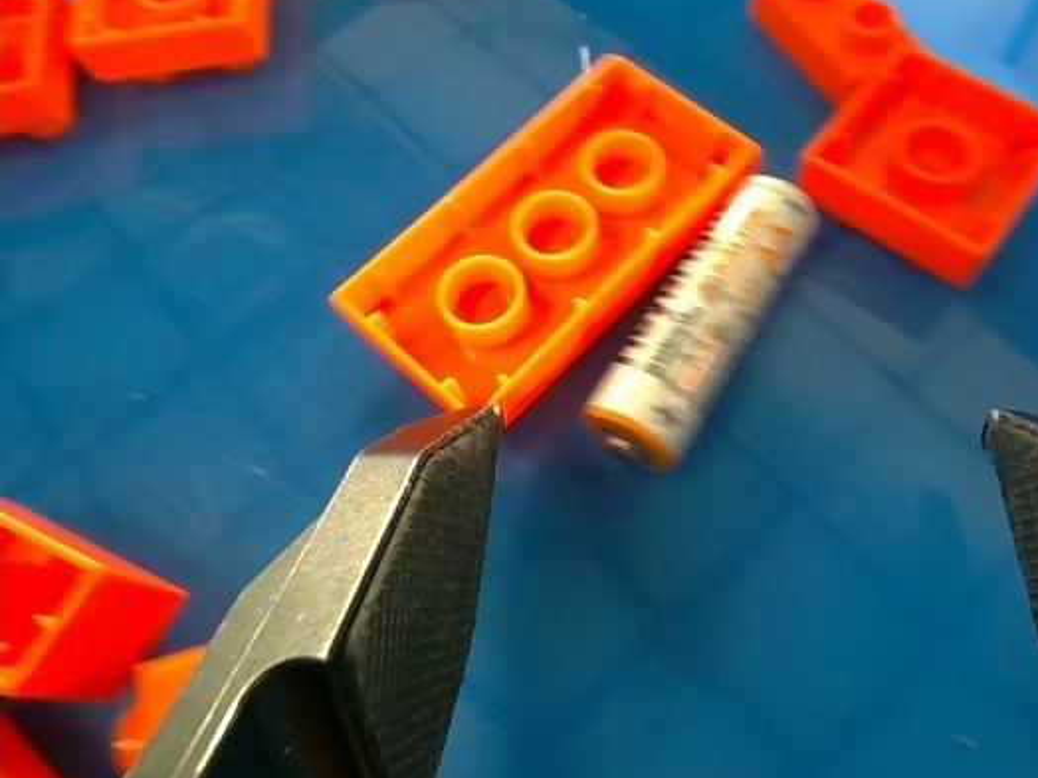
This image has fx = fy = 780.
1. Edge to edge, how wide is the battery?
Somewhere near 16 mm.
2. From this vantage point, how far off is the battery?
Around 113 mm.
